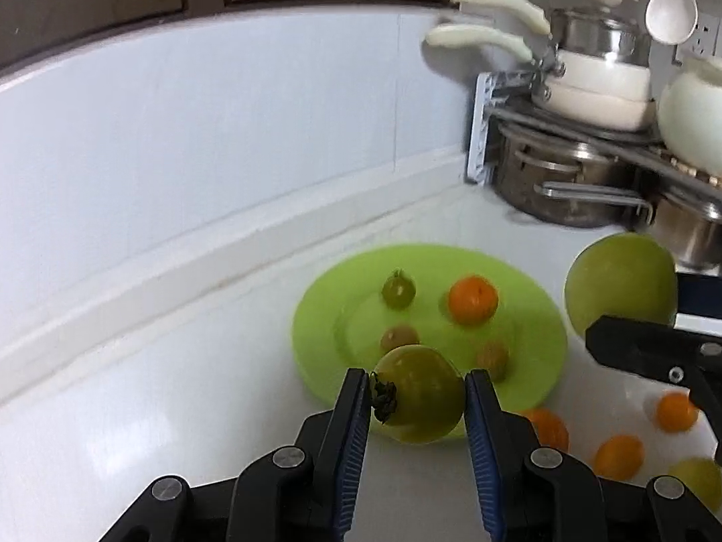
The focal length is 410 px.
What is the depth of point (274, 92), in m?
0.342
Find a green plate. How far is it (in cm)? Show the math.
Location: (341, 318)
Edges: (293, 322), (564, 330)
Size in pixels = sqrt((564 - 293)^2 + (330 - 322)^2) = 271 px
Physical size ≈ 22.1 cm
Distance = focal length * physical size / size in pixels = 410 * 22.1 / 271 = 33.4 cm
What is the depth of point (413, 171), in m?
0.514
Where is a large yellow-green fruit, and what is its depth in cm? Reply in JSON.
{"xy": [623, 276], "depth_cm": 13.2}
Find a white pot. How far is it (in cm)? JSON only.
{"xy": [716, 110], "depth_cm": 31.1}
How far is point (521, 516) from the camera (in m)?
0.063
